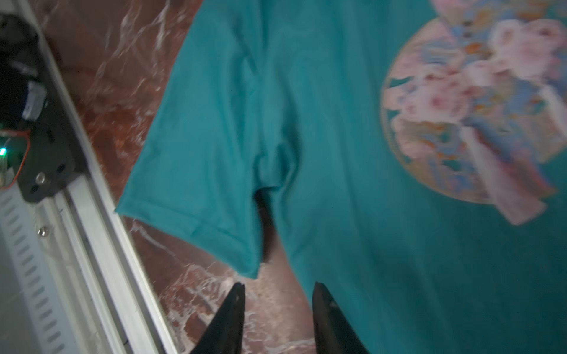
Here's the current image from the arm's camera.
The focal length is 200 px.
Robot: what's my move to the soft teal jersey t-shirt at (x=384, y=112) in my own frame, on all axes? No need to be exact. Don't use digits. -> right: nine centimetres, up: six centimetres, forward: ten centimetres
